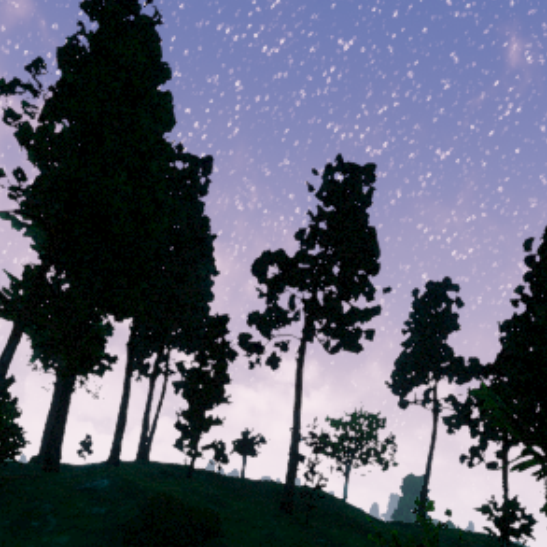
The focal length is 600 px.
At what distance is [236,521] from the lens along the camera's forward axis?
138 ft

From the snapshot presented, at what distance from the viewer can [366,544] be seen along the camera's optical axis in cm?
4230

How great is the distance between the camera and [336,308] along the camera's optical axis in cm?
5811

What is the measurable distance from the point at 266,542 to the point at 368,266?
28721 millimetres

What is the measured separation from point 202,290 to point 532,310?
3357 cm

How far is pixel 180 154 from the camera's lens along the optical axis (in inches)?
2832

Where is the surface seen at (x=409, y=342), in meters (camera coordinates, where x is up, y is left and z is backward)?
(-8.61, -16.94, -72.79)

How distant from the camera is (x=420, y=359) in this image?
7282cm

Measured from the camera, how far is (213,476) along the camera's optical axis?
56.9 m

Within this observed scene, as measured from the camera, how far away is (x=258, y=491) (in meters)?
54.7

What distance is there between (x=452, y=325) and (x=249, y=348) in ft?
99.0

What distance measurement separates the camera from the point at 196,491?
154ft

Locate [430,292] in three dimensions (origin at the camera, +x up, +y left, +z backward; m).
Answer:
(-2.51, -19.77, -74.84)

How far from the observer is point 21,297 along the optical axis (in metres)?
56.6

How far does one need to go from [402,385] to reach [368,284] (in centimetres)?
1664

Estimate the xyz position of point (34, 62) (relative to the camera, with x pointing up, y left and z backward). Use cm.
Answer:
(1815, 2097, -5752)
